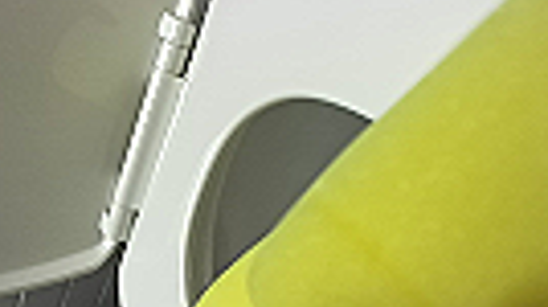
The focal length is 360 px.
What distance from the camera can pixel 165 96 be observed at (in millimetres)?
298

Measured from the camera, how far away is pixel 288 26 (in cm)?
22.1

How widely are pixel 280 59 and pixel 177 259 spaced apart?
0.182 metres

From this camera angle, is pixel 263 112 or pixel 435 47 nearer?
pixel 435 47

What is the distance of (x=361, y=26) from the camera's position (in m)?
0.183

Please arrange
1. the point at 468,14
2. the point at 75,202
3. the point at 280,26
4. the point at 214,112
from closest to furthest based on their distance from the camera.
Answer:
the point at 468,14, the point at 280,26, the point at 214,112, the point at 75,202

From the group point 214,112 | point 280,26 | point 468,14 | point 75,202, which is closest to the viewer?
point 468,14

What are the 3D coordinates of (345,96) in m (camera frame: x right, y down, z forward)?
(0.038, -0.030, 0.191)

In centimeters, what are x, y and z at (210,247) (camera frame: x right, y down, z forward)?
(-6.1, 9.0, 34.0)

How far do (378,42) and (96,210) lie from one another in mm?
292

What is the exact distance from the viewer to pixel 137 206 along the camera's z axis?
0.326 meters

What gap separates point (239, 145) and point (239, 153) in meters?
0.014

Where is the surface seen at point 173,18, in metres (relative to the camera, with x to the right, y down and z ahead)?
(-0.078, -0.105, 0.283)

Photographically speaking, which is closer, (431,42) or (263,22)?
(431,42)

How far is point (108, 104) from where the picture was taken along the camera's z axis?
304 millimetres

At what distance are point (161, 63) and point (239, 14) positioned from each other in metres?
0.080

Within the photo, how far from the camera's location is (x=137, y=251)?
0.328 meters

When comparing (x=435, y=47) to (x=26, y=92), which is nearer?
(x=435, y=47)

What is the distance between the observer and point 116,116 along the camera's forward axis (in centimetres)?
31.1

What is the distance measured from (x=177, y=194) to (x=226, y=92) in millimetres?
97

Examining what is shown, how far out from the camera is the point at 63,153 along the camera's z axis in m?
0.307

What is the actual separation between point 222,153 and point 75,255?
0.191 metres

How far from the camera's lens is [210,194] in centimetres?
30.8
